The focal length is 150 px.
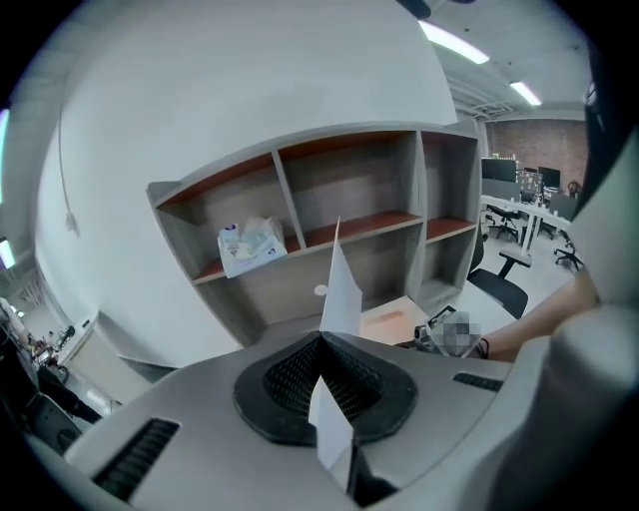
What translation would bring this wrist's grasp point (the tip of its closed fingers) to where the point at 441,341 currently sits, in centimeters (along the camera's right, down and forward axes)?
(18.3, 7.8, 6.5)

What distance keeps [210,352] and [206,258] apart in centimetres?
68.2

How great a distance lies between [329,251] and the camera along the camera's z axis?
47.8 centimetres

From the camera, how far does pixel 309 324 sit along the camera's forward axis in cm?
55.3

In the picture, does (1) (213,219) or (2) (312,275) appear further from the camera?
(2) (312,275)

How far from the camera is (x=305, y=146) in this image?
25.8 centimetres

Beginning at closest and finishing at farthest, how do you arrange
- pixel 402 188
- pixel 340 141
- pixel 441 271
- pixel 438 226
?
pixel 340 141 < pixel 402 188 < pixel 438 226 < pixel 441 271

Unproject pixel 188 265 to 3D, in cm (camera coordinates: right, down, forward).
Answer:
(-33.4, 2.3, 32.0)

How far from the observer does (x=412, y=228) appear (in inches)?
14.80

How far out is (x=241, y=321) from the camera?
483 mm

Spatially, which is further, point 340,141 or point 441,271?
point 441,271

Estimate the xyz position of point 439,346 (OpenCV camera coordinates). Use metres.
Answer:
(0.187, 0.138, 0.173)

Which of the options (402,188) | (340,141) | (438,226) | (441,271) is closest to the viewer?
(340,141)

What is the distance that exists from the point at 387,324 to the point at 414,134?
54.6 centimetres

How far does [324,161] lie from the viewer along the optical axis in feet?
1.189

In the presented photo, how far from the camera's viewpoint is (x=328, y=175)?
380mm

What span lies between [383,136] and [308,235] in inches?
12.17

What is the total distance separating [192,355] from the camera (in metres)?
0.695

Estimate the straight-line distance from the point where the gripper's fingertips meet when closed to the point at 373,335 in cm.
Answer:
42.8

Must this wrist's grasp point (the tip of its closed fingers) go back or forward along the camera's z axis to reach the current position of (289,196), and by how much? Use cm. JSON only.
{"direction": "forward", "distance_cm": 16.2}

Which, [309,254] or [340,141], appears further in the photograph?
[309,254]

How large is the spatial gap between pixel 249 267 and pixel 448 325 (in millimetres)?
374

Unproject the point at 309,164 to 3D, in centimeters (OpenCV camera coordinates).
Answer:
(-2.2, -24.6, 36.2)

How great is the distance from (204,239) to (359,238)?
1.501 ft

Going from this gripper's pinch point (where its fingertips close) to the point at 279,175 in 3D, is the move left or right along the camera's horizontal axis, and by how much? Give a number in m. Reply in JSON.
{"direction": "left", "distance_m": 0.079}

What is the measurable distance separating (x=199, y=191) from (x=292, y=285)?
40.5 cm

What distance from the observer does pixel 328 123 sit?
12.71 inches
